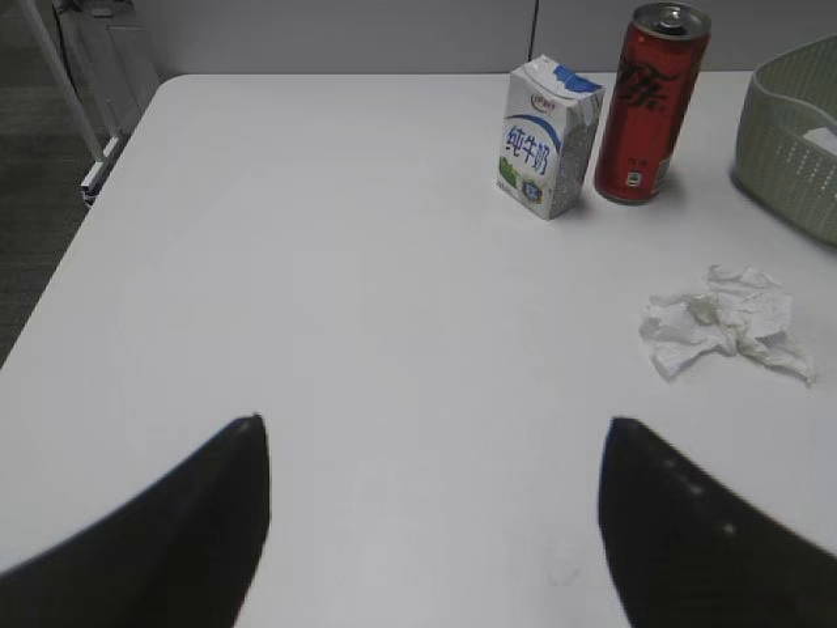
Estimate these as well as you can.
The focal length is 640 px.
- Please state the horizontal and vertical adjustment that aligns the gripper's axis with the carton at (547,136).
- Just 8.9 cm to the right and 1.6 cm up.
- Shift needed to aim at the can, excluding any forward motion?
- Adjust 16.0 cm to the right and 4.1 cm up.
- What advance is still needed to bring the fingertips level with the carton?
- Looks like 39.1 cm.
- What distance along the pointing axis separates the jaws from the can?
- I'd say 38.4 cm.
